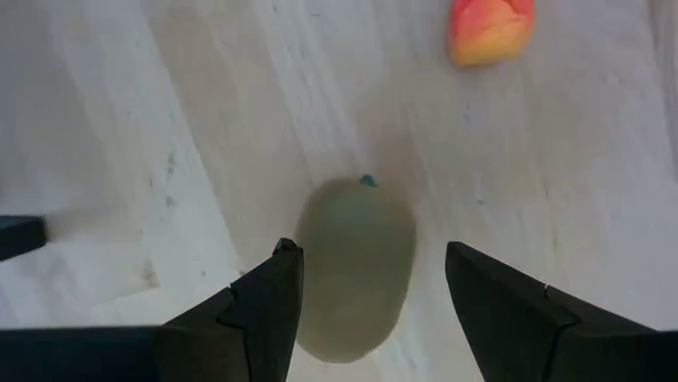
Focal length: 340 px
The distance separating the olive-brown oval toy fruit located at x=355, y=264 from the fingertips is 2.4 cm.
